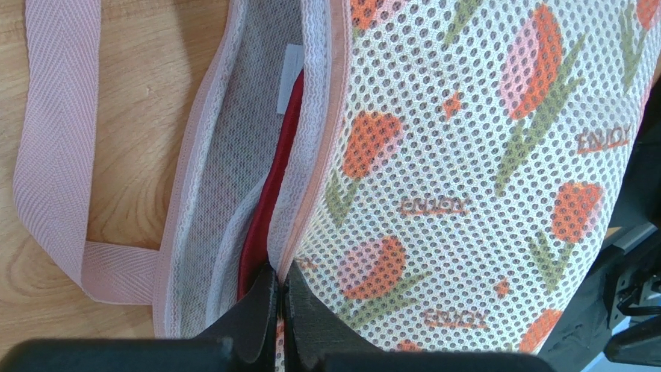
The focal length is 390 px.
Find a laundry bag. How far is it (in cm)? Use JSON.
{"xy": [410, 167], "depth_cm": 14.0}
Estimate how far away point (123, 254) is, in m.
0.135
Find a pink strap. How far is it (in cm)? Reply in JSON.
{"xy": [111, 269], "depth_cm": 13.5}
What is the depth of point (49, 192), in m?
0.118
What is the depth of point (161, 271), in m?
0.142
